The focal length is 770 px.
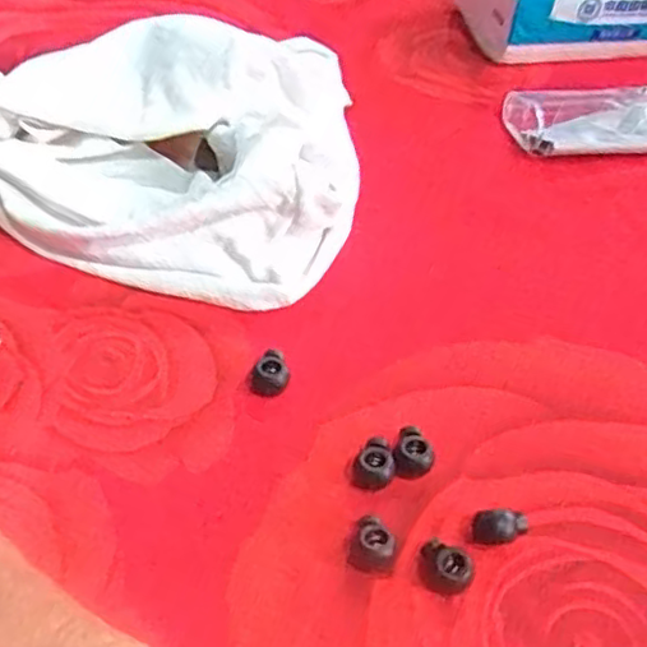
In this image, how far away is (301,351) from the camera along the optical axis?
12.95 inches

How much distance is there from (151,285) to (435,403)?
0.14 meters

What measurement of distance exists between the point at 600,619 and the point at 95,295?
0.24 meters

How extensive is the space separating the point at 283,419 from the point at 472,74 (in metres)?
0.28

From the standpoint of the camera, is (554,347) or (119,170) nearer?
(554,347)

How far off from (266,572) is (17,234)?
7.69 inches

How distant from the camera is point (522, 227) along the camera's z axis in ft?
1.28

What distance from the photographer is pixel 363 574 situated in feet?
0.85

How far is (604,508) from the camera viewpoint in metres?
0.28

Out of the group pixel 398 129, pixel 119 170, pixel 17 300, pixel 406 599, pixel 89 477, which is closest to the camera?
pixel 406 599

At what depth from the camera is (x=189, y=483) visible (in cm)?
28.4

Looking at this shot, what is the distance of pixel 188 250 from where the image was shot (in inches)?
13.61

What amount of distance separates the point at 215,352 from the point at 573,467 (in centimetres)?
15.3

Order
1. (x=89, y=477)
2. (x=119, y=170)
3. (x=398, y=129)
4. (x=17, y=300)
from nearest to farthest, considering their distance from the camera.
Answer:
(x=89, y=477)
(x=17, y=300)
(x=119, y=170)
(x=398, y=129)

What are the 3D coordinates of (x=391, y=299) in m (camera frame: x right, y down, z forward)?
(0.031, -0.011, 0.358)

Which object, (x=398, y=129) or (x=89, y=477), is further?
(x=398, y=129)

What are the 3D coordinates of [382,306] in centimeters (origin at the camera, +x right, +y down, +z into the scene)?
(2.7, -0.7, 35.3)

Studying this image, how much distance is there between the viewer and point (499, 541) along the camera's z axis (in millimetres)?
266

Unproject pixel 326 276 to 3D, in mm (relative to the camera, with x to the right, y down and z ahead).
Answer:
(1, -22, 364)

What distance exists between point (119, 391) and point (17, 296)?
69 millimetres

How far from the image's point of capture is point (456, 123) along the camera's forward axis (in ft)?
1.49

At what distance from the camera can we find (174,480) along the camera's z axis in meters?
0.28

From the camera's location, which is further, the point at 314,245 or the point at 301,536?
the point at 314,245
